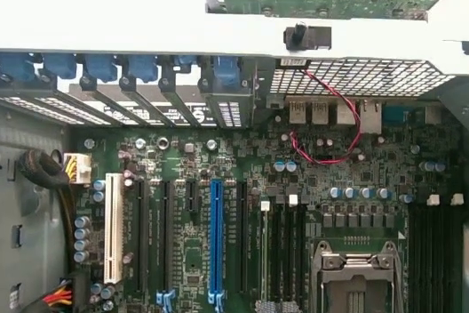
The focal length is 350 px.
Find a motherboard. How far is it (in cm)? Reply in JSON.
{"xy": [210, 231], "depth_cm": 28.1}
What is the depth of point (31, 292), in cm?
24.0
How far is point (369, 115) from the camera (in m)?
0.266
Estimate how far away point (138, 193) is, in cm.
27.9
